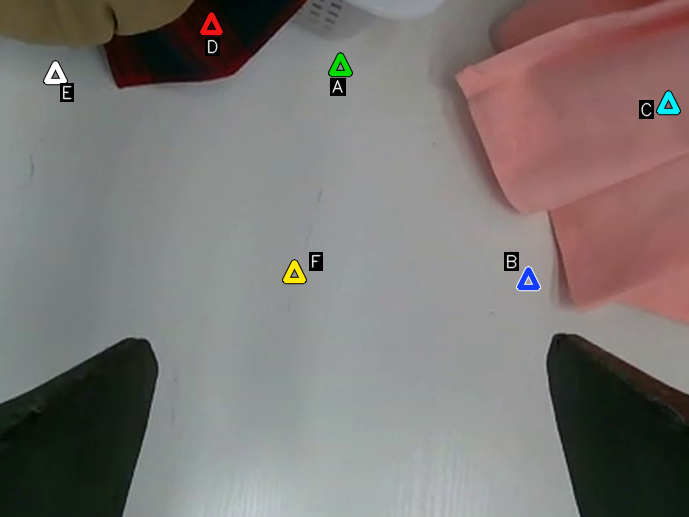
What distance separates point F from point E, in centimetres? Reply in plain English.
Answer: They're about 17.6 centimetres apart.
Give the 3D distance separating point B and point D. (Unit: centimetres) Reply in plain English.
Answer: Close to 24.6 centimetres.
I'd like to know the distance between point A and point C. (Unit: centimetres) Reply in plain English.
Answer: Somewhere around 19.6 centimetres.
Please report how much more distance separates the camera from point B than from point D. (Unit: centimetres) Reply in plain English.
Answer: My estimate is 10.1 centimetres.
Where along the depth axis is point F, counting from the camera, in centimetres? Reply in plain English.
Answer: 40.4 centimetres, roughly.
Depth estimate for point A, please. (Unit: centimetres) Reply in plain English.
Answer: Somewhere near 43.9 centimetres.
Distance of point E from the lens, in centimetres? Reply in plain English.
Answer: 39.2 centimetres or so.
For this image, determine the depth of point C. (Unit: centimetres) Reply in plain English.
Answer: 35.6 centimetres.
